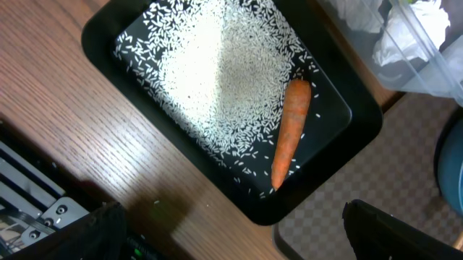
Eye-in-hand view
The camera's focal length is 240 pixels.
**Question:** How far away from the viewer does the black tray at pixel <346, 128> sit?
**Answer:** around 0.291 meters

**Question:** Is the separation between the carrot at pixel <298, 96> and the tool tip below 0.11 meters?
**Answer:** no

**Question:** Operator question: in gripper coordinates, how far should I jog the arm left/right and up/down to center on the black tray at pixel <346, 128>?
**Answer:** 0.141 meters to the right, 0.054 meters down

